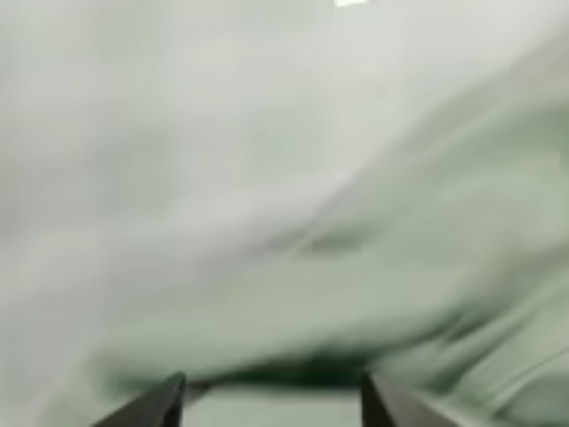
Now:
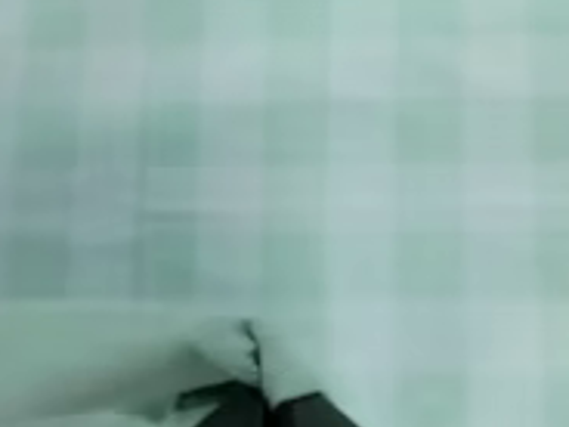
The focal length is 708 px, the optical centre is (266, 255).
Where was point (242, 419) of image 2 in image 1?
on the gripper
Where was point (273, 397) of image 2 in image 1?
on the gripper
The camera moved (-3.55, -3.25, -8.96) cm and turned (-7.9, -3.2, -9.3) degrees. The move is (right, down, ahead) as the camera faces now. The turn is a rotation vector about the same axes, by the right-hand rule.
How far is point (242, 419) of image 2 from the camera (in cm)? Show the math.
In image 1: it moves with the camera, so can't triangulate
Estimated depth ≈ 15.8 cm
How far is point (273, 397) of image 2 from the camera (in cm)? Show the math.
In image 1: it moves with the camera, so can't triangulate
Estimated depth ≈ 18.0 cm
